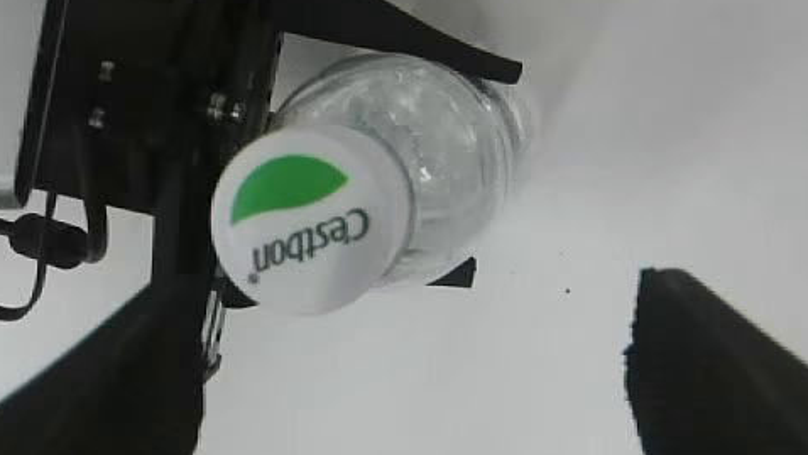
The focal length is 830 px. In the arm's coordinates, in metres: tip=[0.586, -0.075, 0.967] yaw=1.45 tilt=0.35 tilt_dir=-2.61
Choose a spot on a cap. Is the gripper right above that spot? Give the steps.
Cap: pixel (306, 219)
Where the gripper would land: (498, 195)
Error right in the image: about -0.025 m
Error up in the image: about 0.012 m (measured in the arm's xy plane; from this camera angle, the point appears below the landing spot)
Image right, in the arm's axes = (cos(yaw), sin(yaw)) = (cos(1.45), sin(1.45)) = (0.121, 0.993)
Image up, in the arm's axes = (-sin(yaw), cos(yaw)) = (-0.993, 0.121)
Move = error right * image right + error up * image up = -0.025 * (0.121, 0.993) + 0.012 * (-0.993, 0.121) = (-0.015, -0.023) m
Target = tip + move = (0.586, -0.075) + (-0.015, -0.023) = (0.571, -0.098) m
Length of the move = sqrt((-0.015)^2 + (-0.023)^2) = 0.027 m
Lined up (within 0.02 m)? 0.027 >= 0.02, so no
